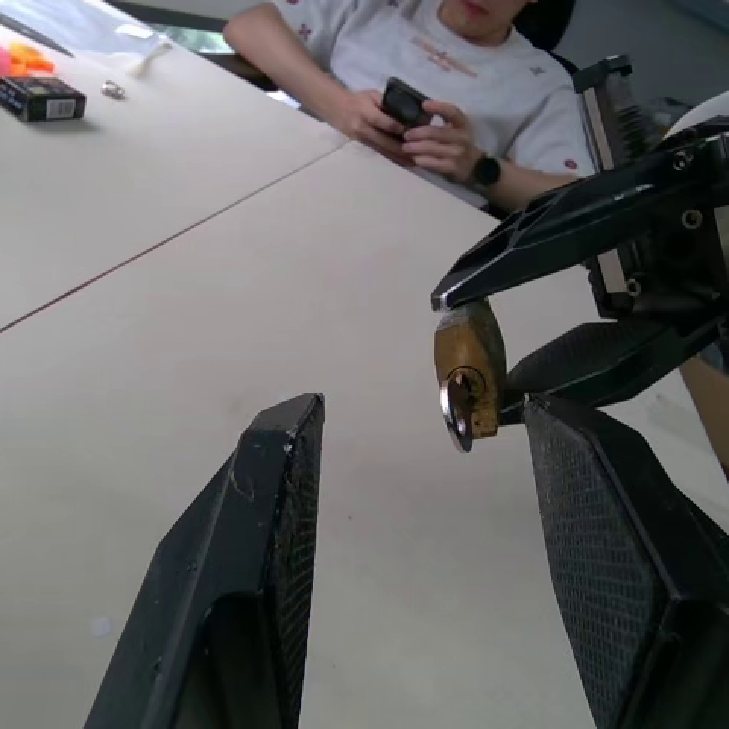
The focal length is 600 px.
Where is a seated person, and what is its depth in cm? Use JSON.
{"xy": [445, 61], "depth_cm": 91.6}
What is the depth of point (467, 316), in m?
0.12
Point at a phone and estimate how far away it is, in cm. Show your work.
Position in the image: (404, 100)
Opposite edges: (384, 91), (429, 121)
Size in the image = √((429 − 384)² + (121 − 91)²) = 54 px
True size ≈ 6.6 cm
Depth = focal length × true size ÷ size in the image = 600 × 6.6 ÷ 54 = 73.3 cm
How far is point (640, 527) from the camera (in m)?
0.06
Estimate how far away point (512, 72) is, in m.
0.93
